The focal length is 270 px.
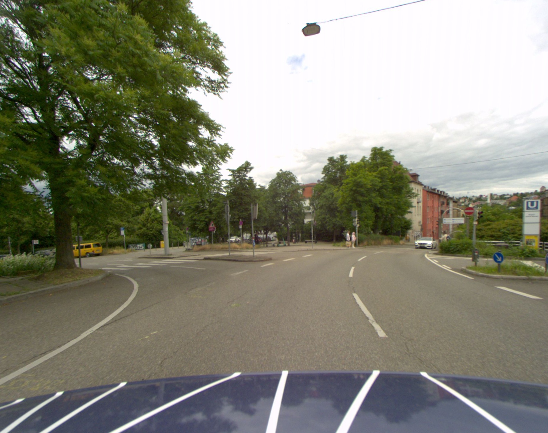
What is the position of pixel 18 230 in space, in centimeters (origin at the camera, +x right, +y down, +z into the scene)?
(-3708, 224, 4118)

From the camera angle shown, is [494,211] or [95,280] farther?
[494,211]

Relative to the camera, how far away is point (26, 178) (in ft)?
23.2

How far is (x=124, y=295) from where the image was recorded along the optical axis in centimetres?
768

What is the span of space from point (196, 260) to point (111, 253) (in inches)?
1096

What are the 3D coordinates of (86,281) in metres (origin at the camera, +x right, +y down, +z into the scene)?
(-6.25, 2.22, 9.23)

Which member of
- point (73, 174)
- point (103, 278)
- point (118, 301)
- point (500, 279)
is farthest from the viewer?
point (103, 278)

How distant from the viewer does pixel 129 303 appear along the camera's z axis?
673 cm

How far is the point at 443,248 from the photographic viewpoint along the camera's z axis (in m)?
19.9

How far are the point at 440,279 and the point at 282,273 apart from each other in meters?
6.01

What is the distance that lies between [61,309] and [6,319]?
906 millimetres

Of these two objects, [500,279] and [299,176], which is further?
[299,176]

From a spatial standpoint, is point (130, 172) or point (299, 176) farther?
point (299, 176)

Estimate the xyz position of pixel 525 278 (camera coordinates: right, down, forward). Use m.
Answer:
(8.71, 2.12, 8.76)

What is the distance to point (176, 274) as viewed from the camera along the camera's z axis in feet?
38.0

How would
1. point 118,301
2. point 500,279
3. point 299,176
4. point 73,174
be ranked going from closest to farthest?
1. point 118,301
2. point 73,174
3. point 500,279
4. point 299,176

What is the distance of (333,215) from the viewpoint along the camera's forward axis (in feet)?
134

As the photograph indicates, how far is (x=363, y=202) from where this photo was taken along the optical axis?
29765mm

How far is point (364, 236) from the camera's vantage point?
2880cm

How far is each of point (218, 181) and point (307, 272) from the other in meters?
24.0

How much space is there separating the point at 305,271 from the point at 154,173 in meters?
7.52

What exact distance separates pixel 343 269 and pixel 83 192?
9.99 m

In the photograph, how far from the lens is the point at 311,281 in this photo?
29.9 ft
